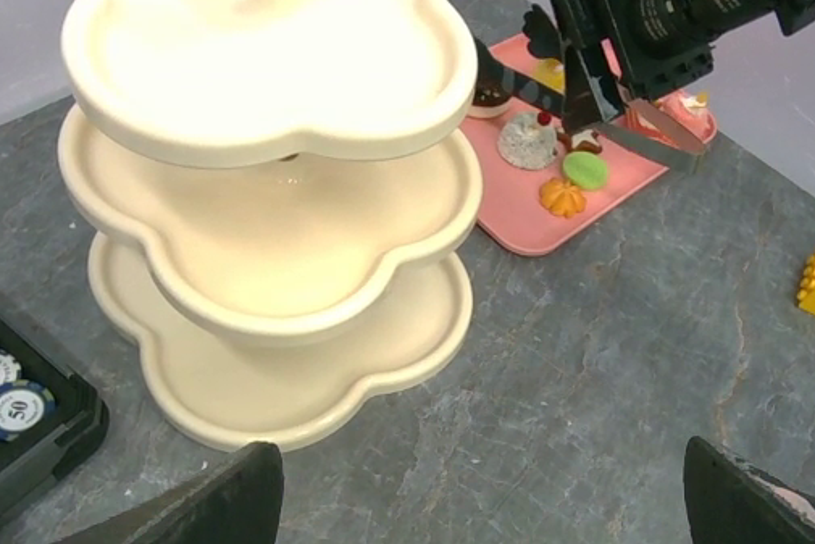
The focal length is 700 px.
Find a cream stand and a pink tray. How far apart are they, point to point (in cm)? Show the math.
Cream stand: at (294, 209), depth ≈ 40.9 cm
Pink tray: at (526, 230), depth ≈ 61.1 cm
Difference in the image plane ≈ 15.0 cm
Depth difference = 61.1 - 40.9 = 20.2 cm
Straight-line distance = √(difference in the image plane² + depth difference²) = √(15.0² + 20.2²) = 25.2 cm
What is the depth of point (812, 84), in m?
0.684
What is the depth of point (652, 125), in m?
0.673
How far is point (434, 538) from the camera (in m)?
0.466
